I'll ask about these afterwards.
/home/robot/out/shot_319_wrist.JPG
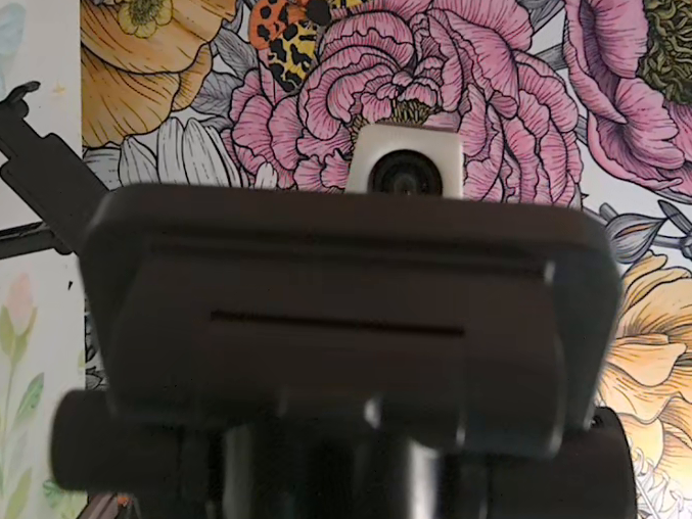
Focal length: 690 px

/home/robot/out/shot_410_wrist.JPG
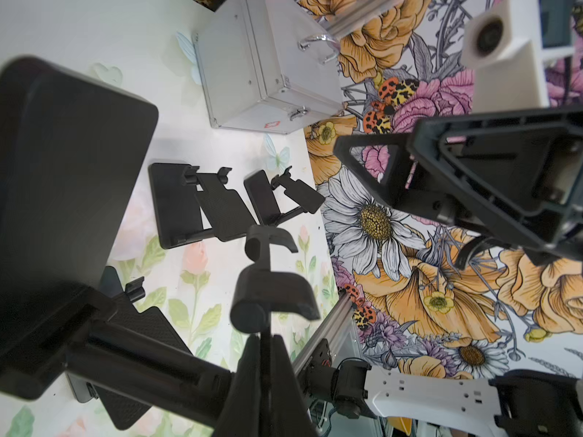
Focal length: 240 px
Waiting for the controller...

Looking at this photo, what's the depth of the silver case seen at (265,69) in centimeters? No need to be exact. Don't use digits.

Thirty-six centimetres

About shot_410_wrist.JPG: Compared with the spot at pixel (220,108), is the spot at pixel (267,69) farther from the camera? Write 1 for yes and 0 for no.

0

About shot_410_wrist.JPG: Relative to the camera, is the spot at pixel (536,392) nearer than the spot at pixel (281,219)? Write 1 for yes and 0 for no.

1

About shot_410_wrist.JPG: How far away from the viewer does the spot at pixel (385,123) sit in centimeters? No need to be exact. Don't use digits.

Sixty-nine centimetres

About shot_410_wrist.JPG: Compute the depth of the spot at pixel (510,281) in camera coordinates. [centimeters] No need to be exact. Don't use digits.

Sixty-four centimetres

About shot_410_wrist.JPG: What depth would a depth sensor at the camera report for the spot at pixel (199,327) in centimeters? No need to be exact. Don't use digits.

Thirty-six centimetres

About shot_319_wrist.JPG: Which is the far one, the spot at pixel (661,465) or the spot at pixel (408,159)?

The spot at pixel (661,465)

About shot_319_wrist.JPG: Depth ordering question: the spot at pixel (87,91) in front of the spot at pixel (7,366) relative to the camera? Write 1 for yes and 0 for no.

0

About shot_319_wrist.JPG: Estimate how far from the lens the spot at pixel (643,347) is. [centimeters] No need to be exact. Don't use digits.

Seventy-five centimetres

